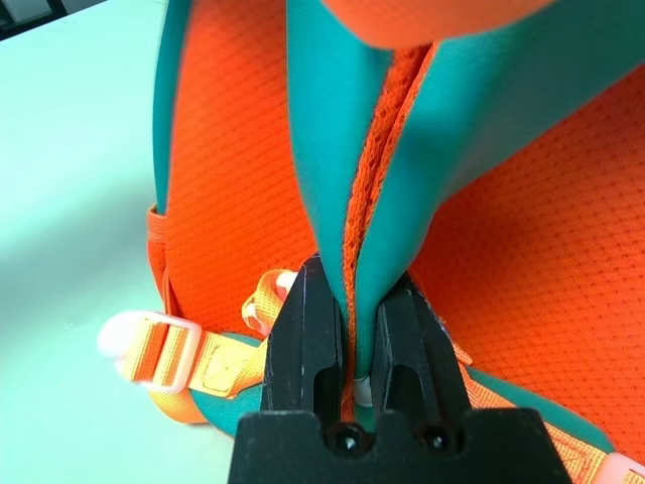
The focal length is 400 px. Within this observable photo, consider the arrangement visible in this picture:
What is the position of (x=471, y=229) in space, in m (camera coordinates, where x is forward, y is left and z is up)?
(0.115, -0.046, 0.003)

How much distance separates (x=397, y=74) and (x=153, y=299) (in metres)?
0.256

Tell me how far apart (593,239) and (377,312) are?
66 millimetres

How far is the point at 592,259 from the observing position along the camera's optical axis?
0.110m

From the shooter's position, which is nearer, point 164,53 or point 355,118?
point 355,118

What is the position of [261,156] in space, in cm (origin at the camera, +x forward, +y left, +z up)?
(13.0, 1.8, 2.8)

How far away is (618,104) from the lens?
0.094 metres

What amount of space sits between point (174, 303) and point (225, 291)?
25 millimetres

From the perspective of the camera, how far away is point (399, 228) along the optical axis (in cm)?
8.0

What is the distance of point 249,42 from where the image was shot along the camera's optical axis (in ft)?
0.378

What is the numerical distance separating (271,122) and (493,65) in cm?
7.7

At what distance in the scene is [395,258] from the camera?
0.278 feet

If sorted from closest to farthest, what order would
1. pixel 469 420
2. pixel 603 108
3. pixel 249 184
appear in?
pixel 469 420, pixel 603 108, pixel 249 184

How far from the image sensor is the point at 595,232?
107 mm

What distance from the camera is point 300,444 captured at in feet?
0.198

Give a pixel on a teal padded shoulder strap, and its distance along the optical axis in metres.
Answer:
(343,152), 0.074 metres

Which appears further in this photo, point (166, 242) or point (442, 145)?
point (166, 242)

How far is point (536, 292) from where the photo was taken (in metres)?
0.117
